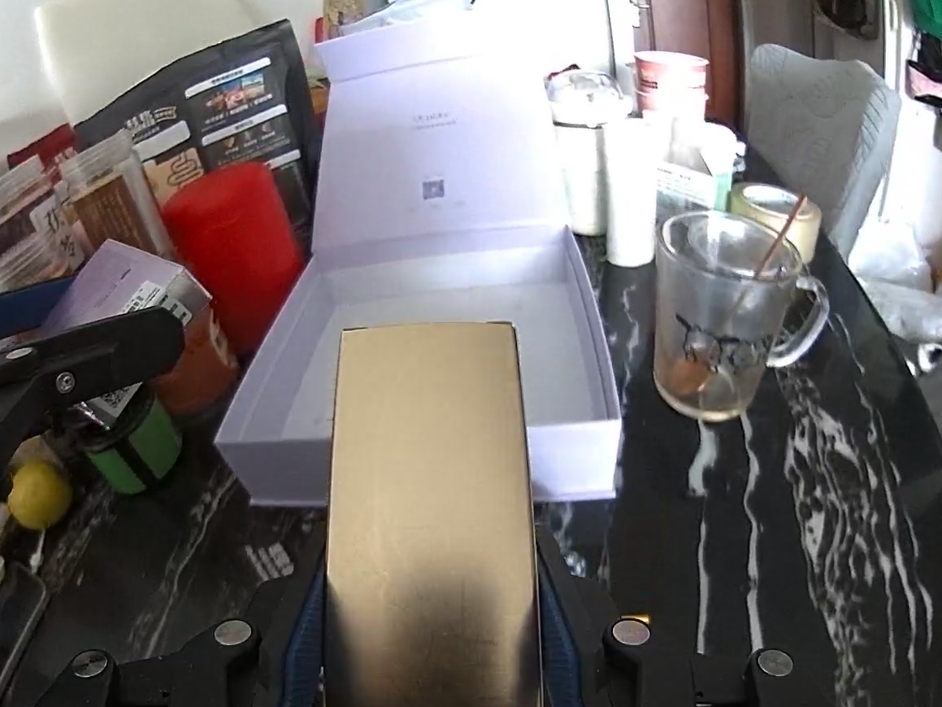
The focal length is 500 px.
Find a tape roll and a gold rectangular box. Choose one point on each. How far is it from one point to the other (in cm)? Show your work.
Tape roll: at (774, 202), depth: about 41.3 cm
Gold rectangular box: at (431, 569), depth: about 9.9 cm
Offset across the image: about 44.4 cm
Depth offset = 41.3 - 9.9 = 31.4 cm
Total distance = sqrt(offset across the image^2 + depth offset^2) = sqrt(44.4^2 + 31.4^2) = 54.4 cm
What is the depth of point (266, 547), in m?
0.279
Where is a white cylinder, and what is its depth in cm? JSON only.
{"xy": [635, 154], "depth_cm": 35.2}
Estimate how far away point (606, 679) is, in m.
0.069
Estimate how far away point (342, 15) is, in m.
0.570
